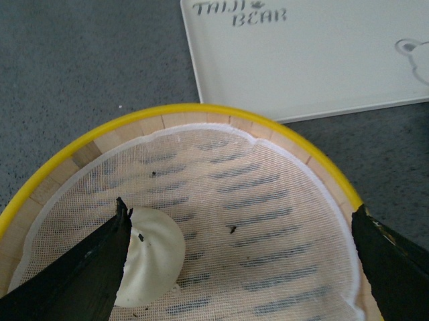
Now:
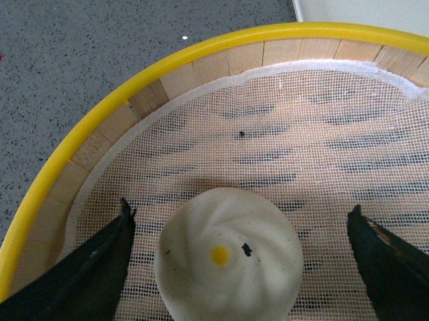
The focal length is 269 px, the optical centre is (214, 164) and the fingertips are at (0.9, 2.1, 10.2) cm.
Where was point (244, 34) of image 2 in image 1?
[147, 111]
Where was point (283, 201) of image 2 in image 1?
[180, 215]
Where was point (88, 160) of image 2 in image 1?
[42, 197]
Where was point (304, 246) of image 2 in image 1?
[192, 242]
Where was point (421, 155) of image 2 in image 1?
[266, 178]
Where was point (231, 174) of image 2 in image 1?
[146, 201]
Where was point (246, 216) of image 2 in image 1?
[147, 220]
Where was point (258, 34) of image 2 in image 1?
[156, 111]
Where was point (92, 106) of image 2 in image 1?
[46, 160]
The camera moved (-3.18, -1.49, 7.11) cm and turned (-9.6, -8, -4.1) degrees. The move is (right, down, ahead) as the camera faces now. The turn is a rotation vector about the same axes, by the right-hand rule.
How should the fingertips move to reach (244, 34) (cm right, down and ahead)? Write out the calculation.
Match in image 1: (147, 111)
Lens distortion: small
Corrected for the turn = (147, 111) rotated by (9.6, 8, 4.1) degrees = (189, 60)
Disparity in x = 189 − 244 = -55 px
Pixels from centre = 189 − 214 = -25 px
Depth = (focal length × move right − pixels from centre × move ahead) / disparity = (269 × (-3.18) − (-25) × 7.11) / (-55) = (-855.42 − (-177.75)) / (-55) = -677.67 / (-55) = 12.3 cm
Right of the camera = (x − centre x) × depth / focal length = (244 − 214) × 12.3 / 269 = 1.4 cm
Down from the camera = (y − centre y) × depth / focal length = (34 − 164) × 12.3 / 269 = -5.9 cm
From the fingertips = (right, down, depth) − fingertips = (1.4, -5.9, 12.3) − (0.9, 2.1, 10.2) = (0.5, -8.0, 2.1) cm
Would the fingertips close on that exact spot? no
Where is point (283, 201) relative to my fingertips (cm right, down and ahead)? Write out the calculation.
Match in image 1: (180, 215)
Lens distortion: small
Corrected for the turn = (180, 215) rotated by (9.6, 8, 4.1) degrees = (216, 168)
Disparity in x = 216 − 283 = -67 px
Pixels from centre = 216 − 214 = 2 px
Depth = (focal length × move right − pixels from centre × move ahead) / disparity = (269 × (-3.18) − 2 × 7.11) / (-67) = (-855.42 − 14.22) / (-67) = -869.64 / (-67) = 13.0 cm
Right of the camera = (x − centre x) × depth / focal length = (283 − 214) × 13.0 / 269 = 3.3 cm
Down from the camera = (y − centre y) × depth / focal length = (201 − 164) × 13.0 / 269 = 1.8 cm
From the fingertips = (right, down, depth) − fingertips = (3.3, 1.8, 13.0) − (0.9, 2.1, 10.2) = (2.4, -0.3, 2.8) cm
Would the fingertips close on that exact spot? no
